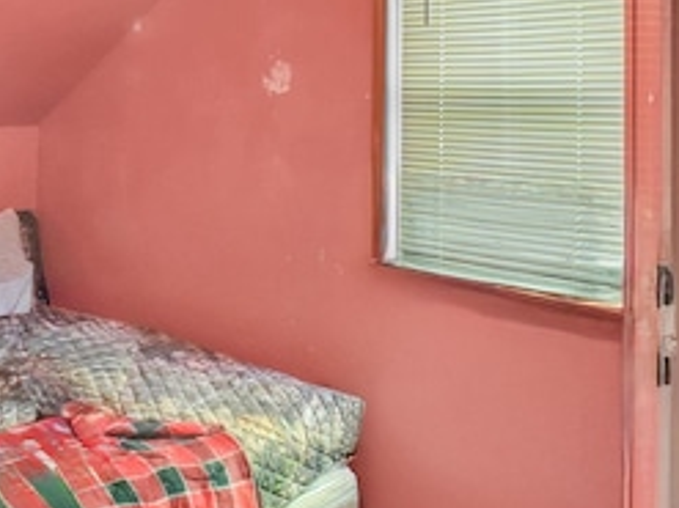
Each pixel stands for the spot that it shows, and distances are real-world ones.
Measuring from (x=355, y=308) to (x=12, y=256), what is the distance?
1588 mm

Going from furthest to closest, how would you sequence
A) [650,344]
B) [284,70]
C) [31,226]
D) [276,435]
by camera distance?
[31,226]
[284,70]
[276,435]
[650,344]

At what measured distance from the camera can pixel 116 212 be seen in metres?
3.60

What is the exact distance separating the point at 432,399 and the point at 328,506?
42cm

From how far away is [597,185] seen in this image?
2.44 meters

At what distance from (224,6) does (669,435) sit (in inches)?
74.4

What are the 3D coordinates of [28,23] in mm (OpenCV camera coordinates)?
(-1141, -852, 3166)

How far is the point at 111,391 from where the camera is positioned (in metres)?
2.69

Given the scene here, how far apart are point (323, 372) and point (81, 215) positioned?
1.41 meters

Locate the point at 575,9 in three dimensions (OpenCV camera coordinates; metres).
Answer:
(0.57, -0.62, 2.40)

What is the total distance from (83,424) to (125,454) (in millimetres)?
201

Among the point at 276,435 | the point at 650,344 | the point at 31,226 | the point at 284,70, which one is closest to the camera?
the point at 650,344

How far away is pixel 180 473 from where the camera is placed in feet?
7.16

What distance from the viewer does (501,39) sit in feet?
8.34

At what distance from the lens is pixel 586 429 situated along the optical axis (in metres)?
2.48

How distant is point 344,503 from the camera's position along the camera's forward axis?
8.98ft

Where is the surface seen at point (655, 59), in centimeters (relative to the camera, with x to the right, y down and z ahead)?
(59, -38, 189)

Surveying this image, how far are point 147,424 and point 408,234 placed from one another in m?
0.96

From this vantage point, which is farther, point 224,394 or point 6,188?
point 6,188

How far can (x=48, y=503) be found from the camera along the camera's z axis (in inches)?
76.5

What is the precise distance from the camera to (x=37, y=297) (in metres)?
3.76

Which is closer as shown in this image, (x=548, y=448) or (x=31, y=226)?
(x=548, y=448)

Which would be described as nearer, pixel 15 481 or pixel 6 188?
pixel 15 481
